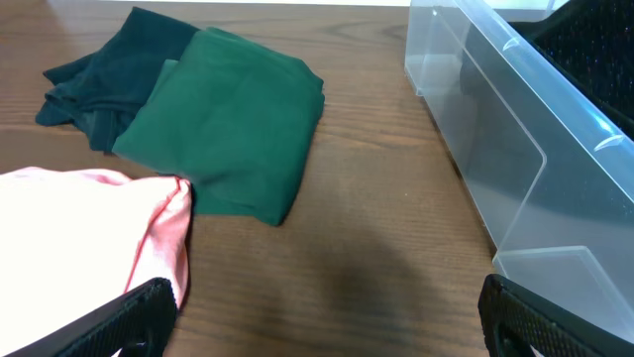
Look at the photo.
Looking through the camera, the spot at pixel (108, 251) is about 189 mm away.
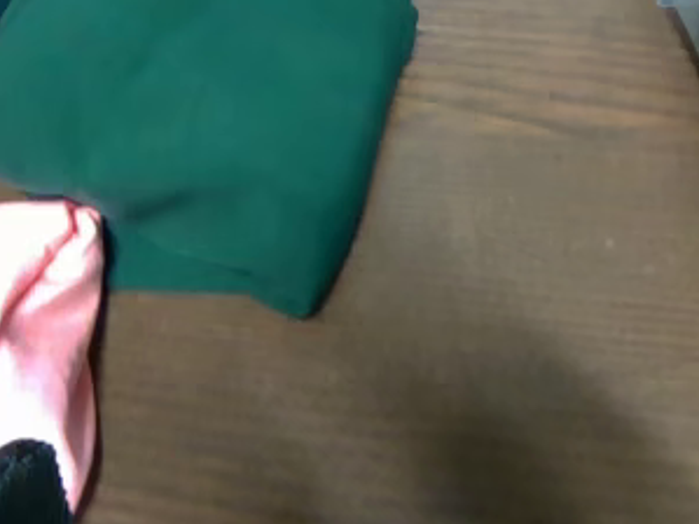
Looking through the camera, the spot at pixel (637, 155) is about 293 mm away.
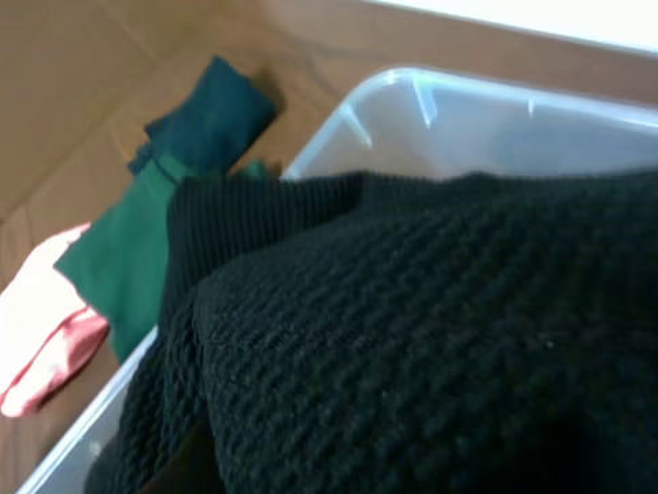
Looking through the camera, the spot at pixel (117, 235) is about 368 mm away.
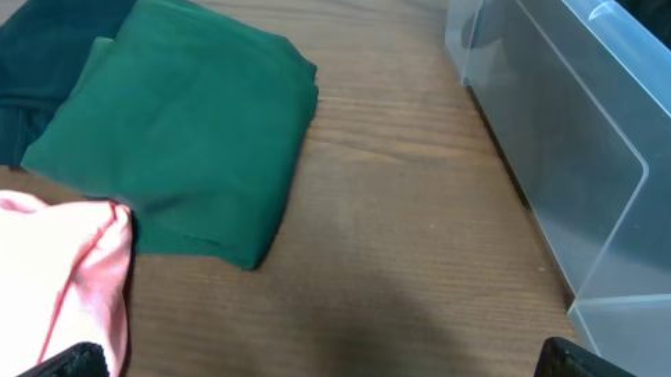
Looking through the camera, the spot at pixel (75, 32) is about 350 mm away.
